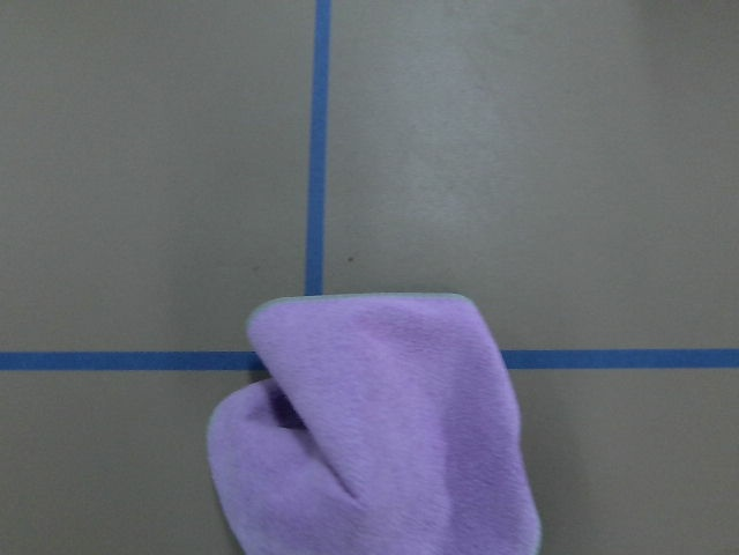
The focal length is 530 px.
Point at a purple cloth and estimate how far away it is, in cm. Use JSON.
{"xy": [375, 445], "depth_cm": 20.5}
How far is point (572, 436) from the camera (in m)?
0.27
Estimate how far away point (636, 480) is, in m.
0.27
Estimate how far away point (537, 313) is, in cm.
29.2
